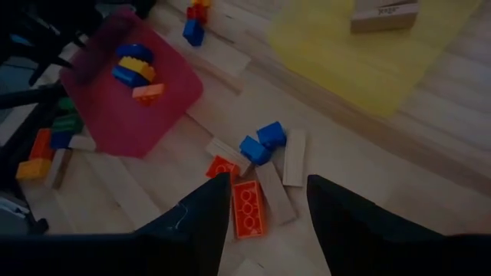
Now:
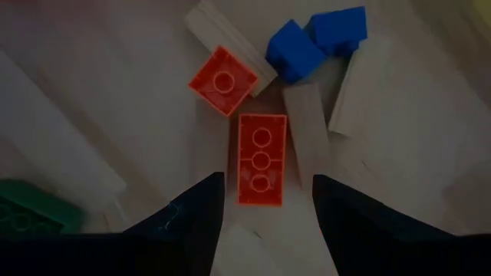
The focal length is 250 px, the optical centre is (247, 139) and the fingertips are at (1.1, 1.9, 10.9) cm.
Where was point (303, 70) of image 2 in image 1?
[257, 156]
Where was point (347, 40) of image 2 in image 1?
[274, 137]
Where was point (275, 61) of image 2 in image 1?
[247, 155]
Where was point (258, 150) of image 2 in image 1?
[245, 203]
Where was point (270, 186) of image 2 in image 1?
[254, 223]
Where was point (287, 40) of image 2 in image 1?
[247, 145]
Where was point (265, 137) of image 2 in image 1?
[247, 195]
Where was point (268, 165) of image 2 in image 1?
[252, 210]
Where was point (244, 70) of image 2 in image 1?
[228, 162]
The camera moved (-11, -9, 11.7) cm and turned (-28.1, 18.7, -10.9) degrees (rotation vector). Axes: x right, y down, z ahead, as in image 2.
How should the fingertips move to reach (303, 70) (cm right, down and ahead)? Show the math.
In image 1: (257, 156)
Lens distortion: small
With the camera's turn undone = (257, 156) rotated by (28.1, -18.7, 10.9) degrees = (178, 17)
Shift in x = 178 - 303 = -125 px
Pixels from centre = 178 - 247 = -69 px
Depth = (focal length × move right - pixels from centre × move ahead) / shift = (250 × (-11) - (-69) × 11.7) / (-125) = (-2750 - (-807.3)) / (-125) = -1942.7 / (-125) = 15.5 cm
Right of the camera = (x - centre x) × depth / focal length = (303 - 247) × 15.5 / 250 = 3.5 cm
Down from the camera = (y - centre y) × depth / focal length = (70 - 139) × 15.5 / 250 = -4.3 cm
Offset = (right, down, depth) - fingertips = (3.5, -4.3, 15.5) - (1.1, 1.9, 10.9) = (2.4, -6.2, 4.6) cm
If I closed now, would that point be between the fingertips? no
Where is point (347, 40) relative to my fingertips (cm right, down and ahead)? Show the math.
In image 1: (274, 137)
Lens distortion: small
With the camera's turn undone = (274, 137) rotated by (28.1, -18.7, 10.9) degrees = (201, -1)
Shift in x = 201 - 347 = -146 px
Pixels from centre = 201 - 247 = -46 px
Depth = (focal length × move right - pixels from centre × move ahead) / shift = (250 × (-11) - (-46) × 11.7) / (-146) = (-2750 - (-538.2)) / (-146) = -2211.8 / (-146) = 15.1 cm
Right of the camera = (x - centre x) × depth / focal length = (347 - 247) × 15.1 / 250 = 6.0 cm
Down from the camera = (y - centre y) × depth / focal length = (40 - 139) × 15.1 / 250 = -6.0 cm
Offset = (right, down, depth) - fingertips = (6.0, -6.0, 15.1) - (1.1, 1.9, 10.9) = (4.9, -7.9, 4.2) cm
If I closed now, would that point be between the fingertips? no
